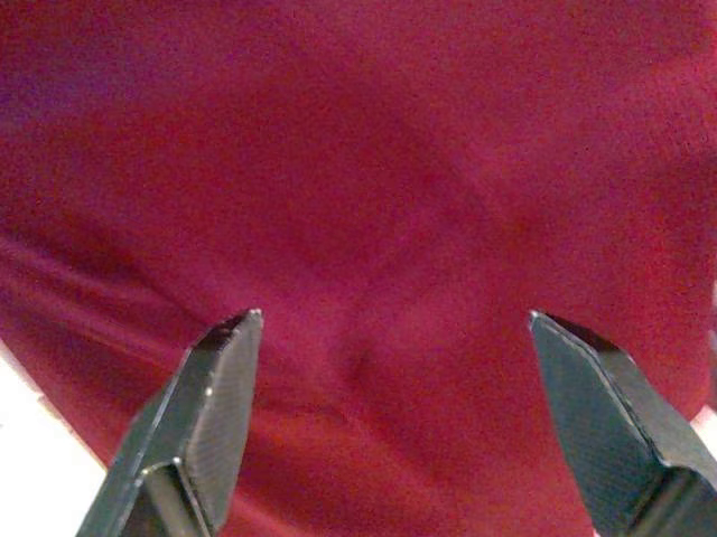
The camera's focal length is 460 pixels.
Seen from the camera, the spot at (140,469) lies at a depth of 6.4 cm.
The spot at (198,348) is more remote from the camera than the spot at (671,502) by 2.1 cm.
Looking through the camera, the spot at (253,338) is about 10.4 cm away.
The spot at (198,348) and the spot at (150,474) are 2.7 cm apart.
